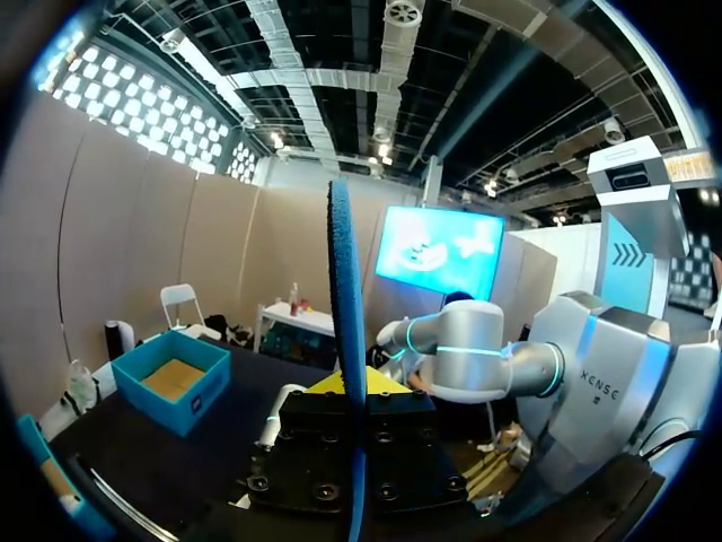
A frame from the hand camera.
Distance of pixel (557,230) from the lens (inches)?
Approx. 96.5 in.
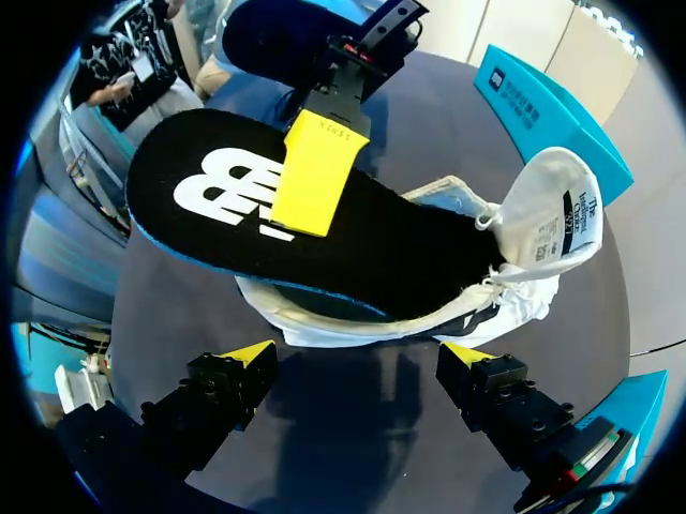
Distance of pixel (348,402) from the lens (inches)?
Approx. 6.7 in.
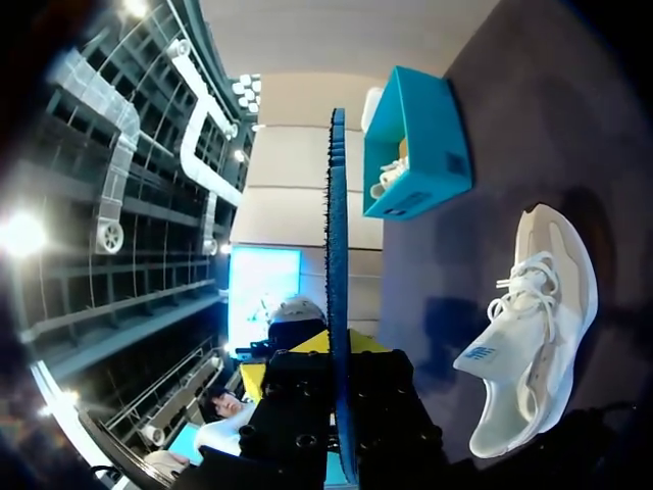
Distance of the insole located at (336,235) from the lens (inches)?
Approx. 3.1 in.
